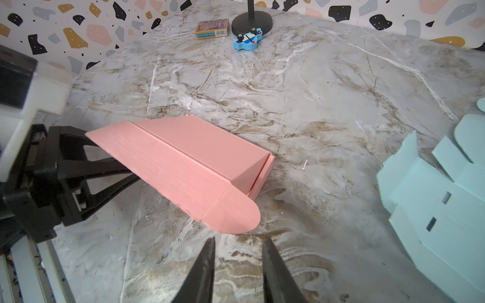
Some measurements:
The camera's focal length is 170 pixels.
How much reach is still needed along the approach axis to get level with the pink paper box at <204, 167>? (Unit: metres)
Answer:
0.063
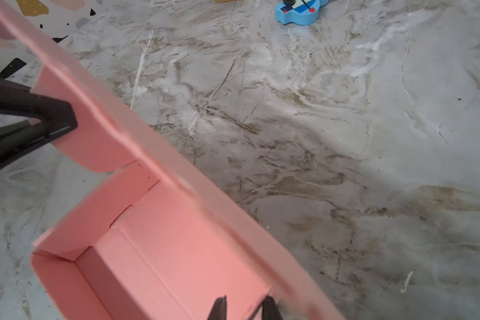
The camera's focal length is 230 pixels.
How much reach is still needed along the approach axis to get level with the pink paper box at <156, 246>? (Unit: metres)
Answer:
0.093
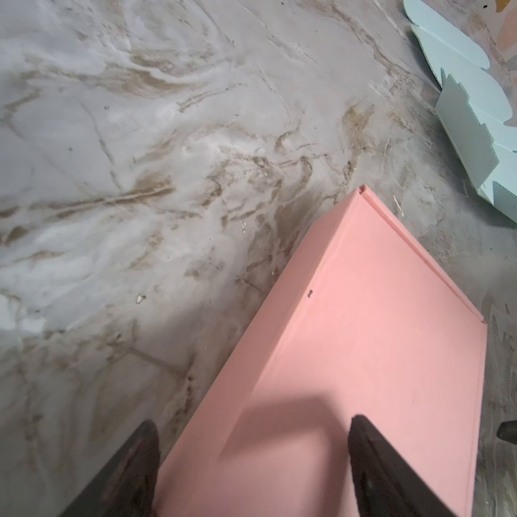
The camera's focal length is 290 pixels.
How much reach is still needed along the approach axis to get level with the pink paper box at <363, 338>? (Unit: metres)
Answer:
0.030
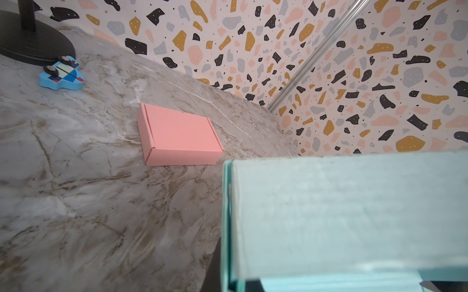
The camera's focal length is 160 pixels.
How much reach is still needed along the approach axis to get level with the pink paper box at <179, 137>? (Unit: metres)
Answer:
0.226
